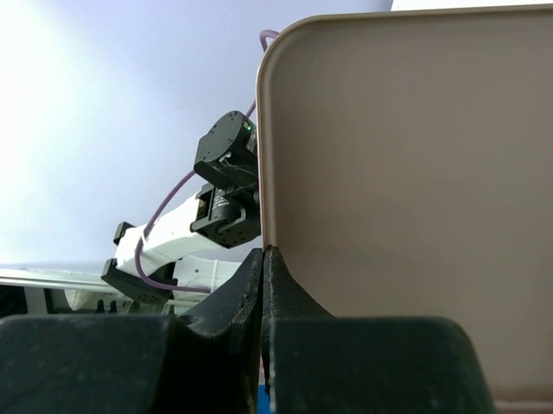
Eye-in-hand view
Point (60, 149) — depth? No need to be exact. 0.74 m.
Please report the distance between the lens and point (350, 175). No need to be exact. 0.14 m.
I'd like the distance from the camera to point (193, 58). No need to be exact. 0.69 m.
